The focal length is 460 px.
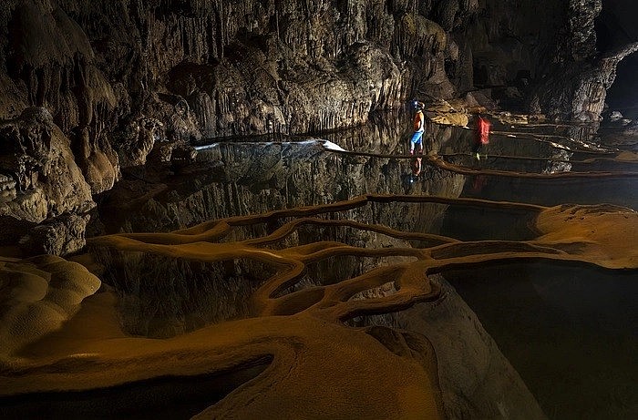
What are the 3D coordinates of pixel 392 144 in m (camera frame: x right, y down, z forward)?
(2.35, -2.10, 14.56)

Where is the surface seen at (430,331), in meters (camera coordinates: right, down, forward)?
(1.07, 1.16, 4.35)

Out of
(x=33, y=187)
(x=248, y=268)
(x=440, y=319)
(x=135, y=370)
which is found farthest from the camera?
(x=33, y=187)

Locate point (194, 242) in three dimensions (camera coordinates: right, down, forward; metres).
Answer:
(-1.76, 0.47, 6.46)

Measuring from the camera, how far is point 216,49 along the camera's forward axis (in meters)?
15.6

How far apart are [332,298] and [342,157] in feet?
26.5

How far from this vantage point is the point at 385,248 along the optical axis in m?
6.42

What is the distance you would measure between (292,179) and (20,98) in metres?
5.36

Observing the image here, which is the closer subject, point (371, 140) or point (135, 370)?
point (135, 370)

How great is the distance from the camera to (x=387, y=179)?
1031cm

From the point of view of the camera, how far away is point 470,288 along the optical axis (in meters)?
5.24

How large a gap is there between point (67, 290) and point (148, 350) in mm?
1581

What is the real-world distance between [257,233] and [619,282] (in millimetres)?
4836

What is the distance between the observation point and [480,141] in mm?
11945

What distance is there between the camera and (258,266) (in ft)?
19.1

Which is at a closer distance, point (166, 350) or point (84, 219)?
point (166, 350)

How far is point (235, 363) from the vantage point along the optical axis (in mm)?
3604

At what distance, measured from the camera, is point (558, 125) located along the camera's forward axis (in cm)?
1836

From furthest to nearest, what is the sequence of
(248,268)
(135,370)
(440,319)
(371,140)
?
(371,140), (248,268), (440,319), (135,370)

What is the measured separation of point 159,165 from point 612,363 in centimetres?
1023

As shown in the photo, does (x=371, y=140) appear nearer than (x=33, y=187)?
No

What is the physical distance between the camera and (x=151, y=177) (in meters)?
10.4

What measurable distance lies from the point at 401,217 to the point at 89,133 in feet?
21.0
